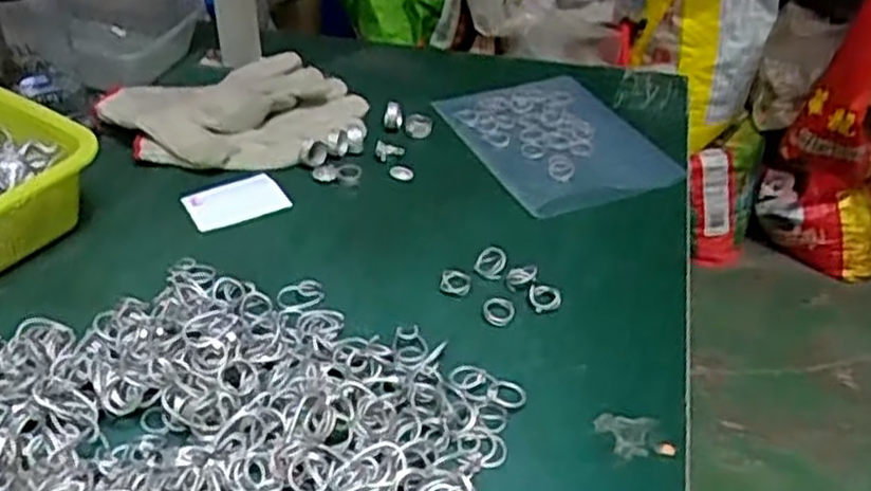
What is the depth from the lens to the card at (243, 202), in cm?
66.6
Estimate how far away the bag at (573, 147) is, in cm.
73.0
